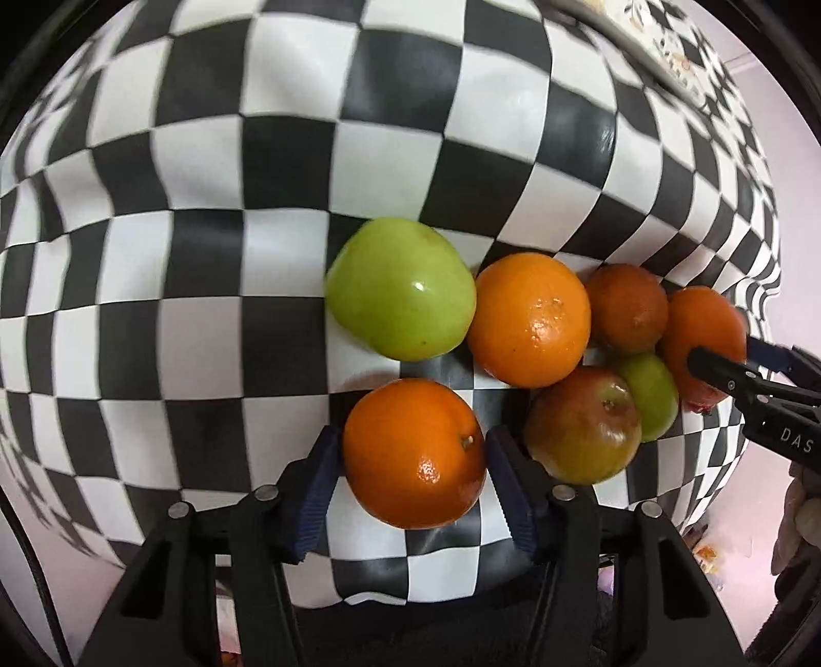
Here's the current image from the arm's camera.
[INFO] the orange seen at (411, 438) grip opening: 5.0 cm
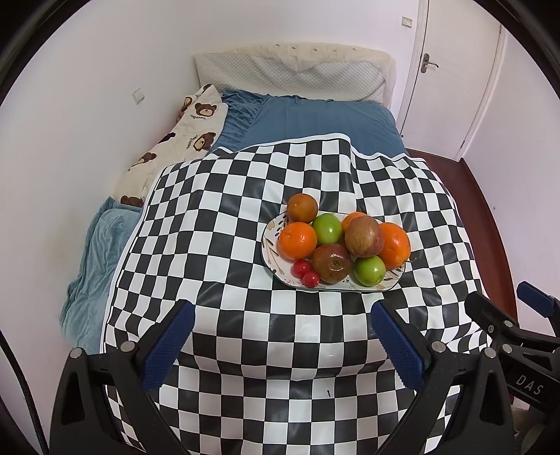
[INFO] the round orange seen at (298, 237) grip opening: 6.6 cm
